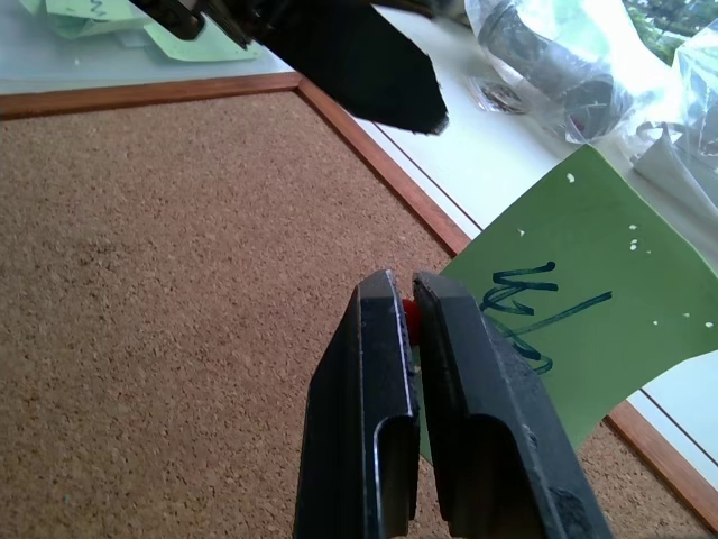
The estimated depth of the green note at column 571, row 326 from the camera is 11 cm.
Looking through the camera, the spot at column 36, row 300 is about 16 cm away.
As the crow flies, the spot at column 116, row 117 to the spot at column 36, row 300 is 12 cm.
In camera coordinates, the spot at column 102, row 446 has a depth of 13 cm.
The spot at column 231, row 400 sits 15 cm from the camera.
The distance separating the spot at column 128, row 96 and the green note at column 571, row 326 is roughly 25 cm.
